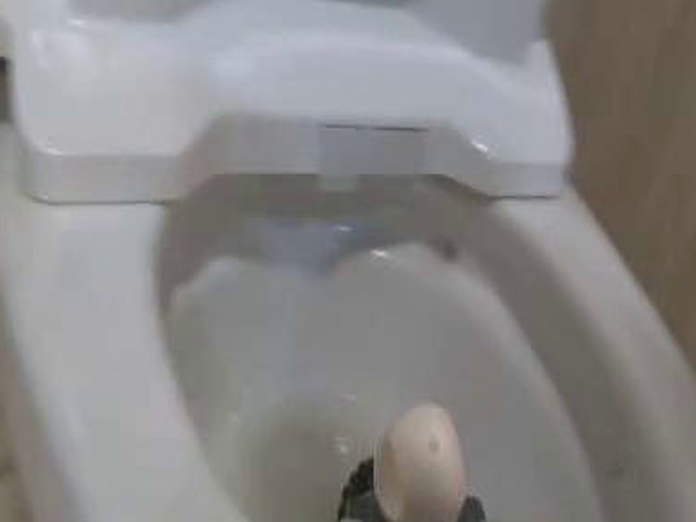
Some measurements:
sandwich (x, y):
No sandwich visible.
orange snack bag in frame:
No.
